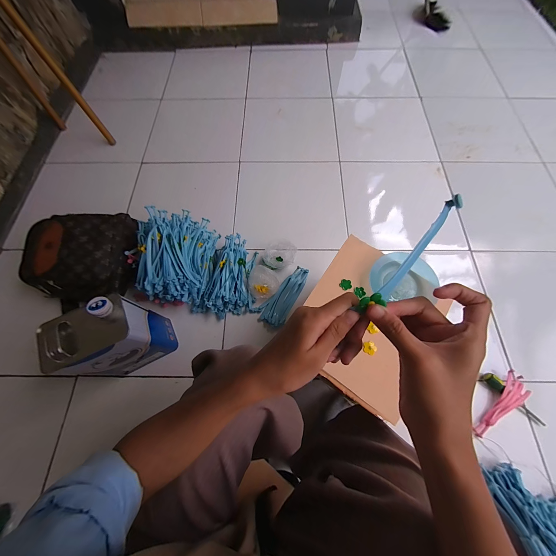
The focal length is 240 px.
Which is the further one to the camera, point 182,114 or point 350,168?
point 182,114

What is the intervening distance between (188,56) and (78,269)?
119.2 cm

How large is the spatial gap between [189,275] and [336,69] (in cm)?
143.4

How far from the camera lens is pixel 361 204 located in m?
0.888

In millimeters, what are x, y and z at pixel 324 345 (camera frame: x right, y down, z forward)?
(39, 57, 201)

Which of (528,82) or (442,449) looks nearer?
(442,449)

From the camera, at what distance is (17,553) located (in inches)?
6.25

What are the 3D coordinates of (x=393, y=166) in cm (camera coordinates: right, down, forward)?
(39.3, -38.1, 81.6)

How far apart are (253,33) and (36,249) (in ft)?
4.442

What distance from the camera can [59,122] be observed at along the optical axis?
974 mm

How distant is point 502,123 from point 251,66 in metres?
1.109

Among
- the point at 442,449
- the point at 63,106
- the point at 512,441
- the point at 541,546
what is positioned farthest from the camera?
the point at 63,106

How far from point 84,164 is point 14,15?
390mm

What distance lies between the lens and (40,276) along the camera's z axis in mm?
615

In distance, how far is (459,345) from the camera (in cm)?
17.4

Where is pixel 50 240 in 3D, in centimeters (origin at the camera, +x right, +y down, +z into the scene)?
(-60.6, -10.1, 63.8)

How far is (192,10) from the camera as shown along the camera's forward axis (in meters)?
1.097

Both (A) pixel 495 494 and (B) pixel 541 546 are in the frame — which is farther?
(A) pixel 495 494

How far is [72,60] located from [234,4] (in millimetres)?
770

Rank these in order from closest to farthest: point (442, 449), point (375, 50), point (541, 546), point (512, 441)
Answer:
point (442, 449) < point (541, 546) < point (512, 441) < point (375, 50)

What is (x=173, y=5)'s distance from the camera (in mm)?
1083

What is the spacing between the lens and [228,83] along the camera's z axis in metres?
1.100

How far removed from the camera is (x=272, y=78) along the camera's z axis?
111.0cm
